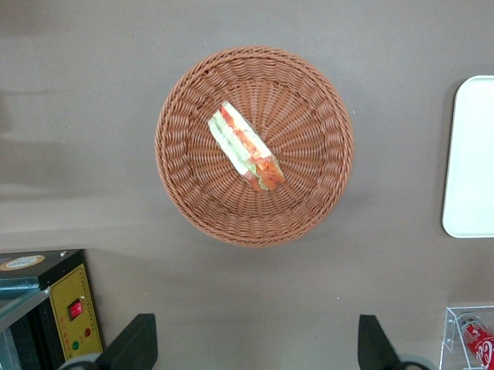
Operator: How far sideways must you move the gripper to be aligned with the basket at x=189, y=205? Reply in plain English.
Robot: The lateral move that lines the hand up with the basket at x=189, y=205 is 13.4 cm to the left.
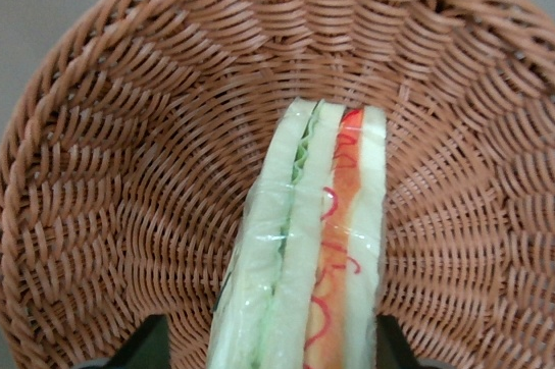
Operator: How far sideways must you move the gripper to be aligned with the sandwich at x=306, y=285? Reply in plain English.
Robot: The lateral move that lines the hand up with the sandwich at x=306, y=285 is 1.3 cm to the right.
